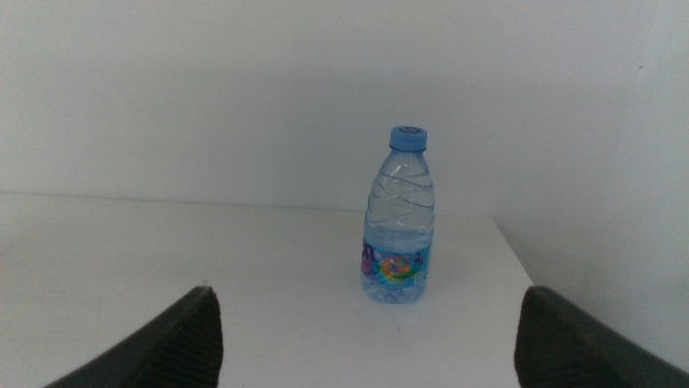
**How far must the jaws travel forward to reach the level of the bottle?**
30.1 cm.

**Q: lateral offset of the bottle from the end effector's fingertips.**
Right by 4.1 cm.

